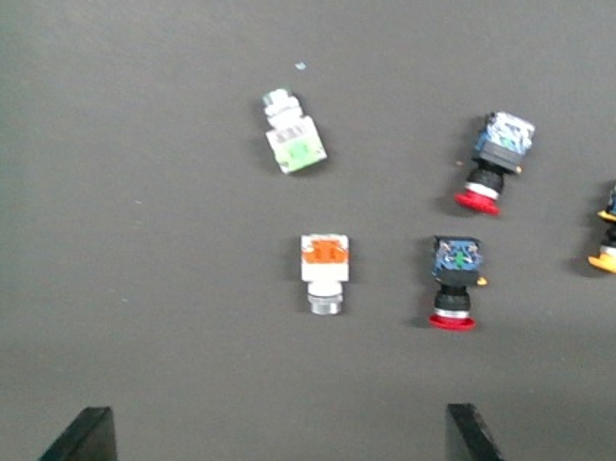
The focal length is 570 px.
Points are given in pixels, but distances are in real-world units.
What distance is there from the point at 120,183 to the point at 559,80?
1.221 feet

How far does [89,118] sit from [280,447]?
331 millimetres

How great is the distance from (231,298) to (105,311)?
0.362 feet

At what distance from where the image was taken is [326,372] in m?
0.500

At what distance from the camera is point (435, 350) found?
1.624 feet

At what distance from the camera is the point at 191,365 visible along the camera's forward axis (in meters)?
0.501

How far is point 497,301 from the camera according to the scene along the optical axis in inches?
19.16

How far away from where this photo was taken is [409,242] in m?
0.480

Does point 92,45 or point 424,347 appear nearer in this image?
point 92,45

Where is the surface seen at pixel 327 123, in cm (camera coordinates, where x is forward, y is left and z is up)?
(46.6, -1.6, 8.8)

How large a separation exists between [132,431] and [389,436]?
0.232m

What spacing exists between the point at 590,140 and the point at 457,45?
13.6cm

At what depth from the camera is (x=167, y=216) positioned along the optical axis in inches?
18.90

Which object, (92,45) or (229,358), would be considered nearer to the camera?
(92,45)

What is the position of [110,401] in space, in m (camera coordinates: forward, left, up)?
(0.508, 0.177, -0.154)

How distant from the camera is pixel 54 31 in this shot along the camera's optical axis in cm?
45.6

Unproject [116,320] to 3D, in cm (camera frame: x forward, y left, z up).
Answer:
(49.5, 16.7, -7.8)

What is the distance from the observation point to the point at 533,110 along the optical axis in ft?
1.509

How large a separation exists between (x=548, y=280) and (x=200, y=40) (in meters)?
0.354

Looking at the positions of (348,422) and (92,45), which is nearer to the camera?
(92,45)

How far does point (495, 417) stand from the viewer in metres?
0.504
